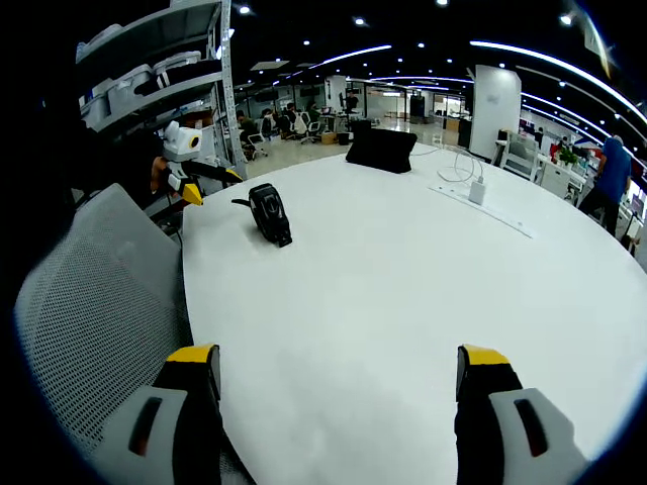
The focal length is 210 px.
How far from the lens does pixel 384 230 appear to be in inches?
14.20

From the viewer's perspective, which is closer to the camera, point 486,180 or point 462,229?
point 462,229

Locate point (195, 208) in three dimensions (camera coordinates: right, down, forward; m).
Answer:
(-0.395, -0.115, 0.527)

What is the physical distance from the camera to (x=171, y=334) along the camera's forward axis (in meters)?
0.207

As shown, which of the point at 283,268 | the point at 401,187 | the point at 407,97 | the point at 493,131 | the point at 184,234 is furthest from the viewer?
the point at 407,97

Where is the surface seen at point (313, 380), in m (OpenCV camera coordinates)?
(-0.017, 0.124, 0.173)

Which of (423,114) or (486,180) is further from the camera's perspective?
(423,114)

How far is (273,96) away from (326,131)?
2.182 m

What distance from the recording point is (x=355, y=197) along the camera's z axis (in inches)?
18.65

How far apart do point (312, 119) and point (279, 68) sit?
2.203 meters

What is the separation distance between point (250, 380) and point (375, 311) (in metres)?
0.156

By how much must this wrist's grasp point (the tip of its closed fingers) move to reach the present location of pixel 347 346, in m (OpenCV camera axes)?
(0.012, 0.038, 0.076)

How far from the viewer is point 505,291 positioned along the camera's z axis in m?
0.225

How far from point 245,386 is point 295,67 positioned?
6.899 m

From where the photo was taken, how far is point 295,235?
0.366 m

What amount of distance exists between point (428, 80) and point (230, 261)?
7.141 m

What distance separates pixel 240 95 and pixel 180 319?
671.2 centimetres

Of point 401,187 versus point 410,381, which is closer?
point 410,381

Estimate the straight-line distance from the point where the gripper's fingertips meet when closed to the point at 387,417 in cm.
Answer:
9.6

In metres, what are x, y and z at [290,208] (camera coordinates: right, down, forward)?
(-0.089, -0.086, 0.454)

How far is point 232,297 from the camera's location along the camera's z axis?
262mm

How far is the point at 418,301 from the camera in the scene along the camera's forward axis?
0.237 metres

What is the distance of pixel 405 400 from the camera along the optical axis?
148 millimetres

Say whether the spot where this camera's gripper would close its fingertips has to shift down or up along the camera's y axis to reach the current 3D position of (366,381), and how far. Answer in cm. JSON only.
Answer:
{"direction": "down", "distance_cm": 6.1}

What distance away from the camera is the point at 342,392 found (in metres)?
0.162

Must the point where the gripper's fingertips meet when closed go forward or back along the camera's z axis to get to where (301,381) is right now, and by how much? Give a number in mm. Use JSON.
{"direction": "forward", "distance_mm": 47}

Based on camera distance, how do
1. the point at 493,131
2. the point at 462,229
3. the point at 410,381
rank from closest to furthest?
1. the point at 410,381
2. the point at 462,229
3. the point at 493,131
